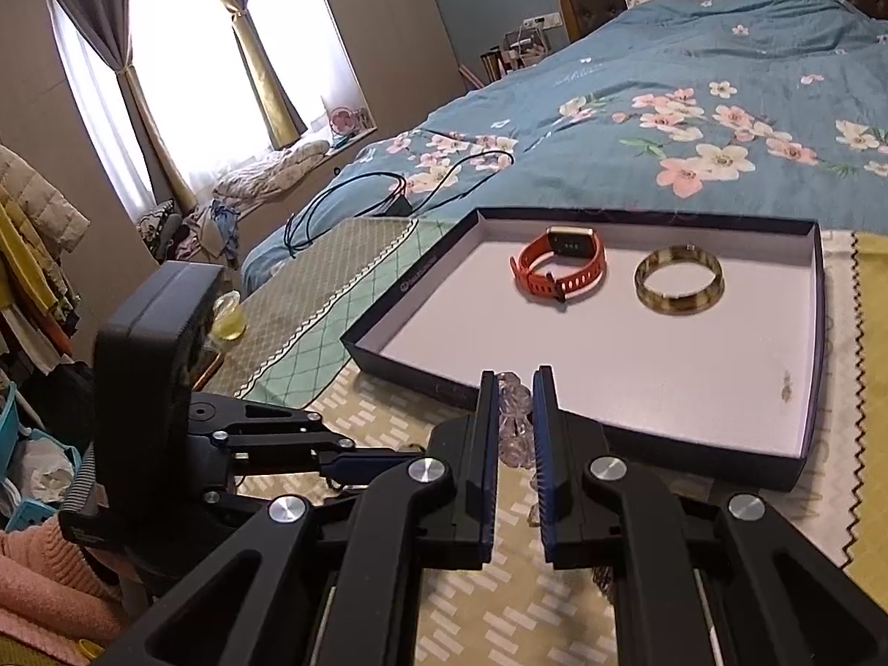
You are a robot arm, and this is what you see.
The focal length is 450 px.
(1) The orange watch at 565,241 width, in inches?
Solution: 2.7 in
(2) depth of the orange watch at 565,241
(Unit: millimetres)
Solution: 350 mm
